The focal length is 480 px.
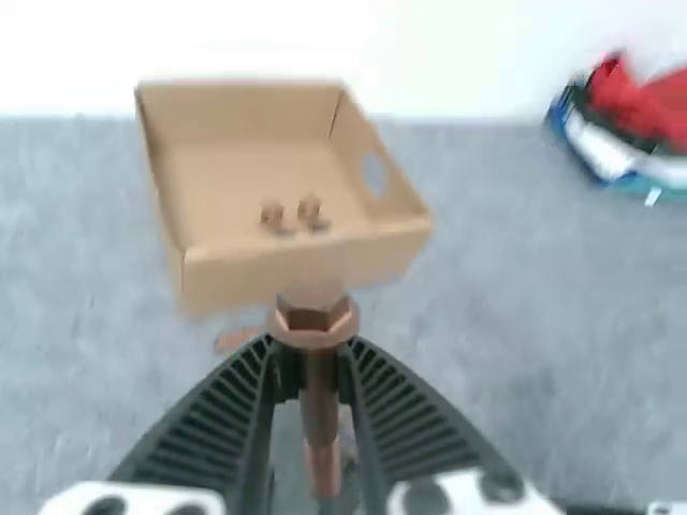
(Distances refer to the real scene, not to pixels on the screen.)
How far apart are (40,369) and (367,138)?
0.312 meters

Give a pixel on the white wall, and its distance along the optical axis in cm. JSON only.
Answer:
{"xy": [452, 43], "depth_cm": 53.7}

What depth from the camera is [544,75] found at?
0.614m

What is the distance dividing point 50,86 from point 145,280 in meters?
0.215

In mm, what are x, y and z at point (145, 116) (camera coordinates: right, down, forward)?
(-162, -117, 403)

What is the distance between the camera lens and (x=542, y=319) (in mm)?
433

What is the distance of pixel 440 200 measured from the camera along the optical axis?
50.5cm

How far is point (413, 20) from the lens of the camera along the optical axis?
502mm

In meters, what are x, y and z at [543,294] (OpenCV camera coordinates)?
(0.189, 0.034, 0.455)

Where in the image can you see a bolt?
(311, 320)

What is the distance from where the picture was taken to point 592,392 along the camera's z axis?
0.395 m

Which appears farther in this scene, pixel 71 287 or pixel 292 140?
pixel 292 140

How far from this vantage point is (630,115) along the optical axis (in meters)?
0.599

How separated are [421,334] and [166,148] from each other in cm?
27.6

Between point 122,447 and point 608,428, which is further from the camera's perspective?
point 608,428

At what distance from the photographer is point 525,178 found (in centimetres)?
57.5

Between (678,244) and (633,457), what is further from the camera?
(678,244)

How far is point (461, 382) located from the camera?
0.367m

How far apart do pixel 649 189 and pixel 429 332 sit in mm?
411
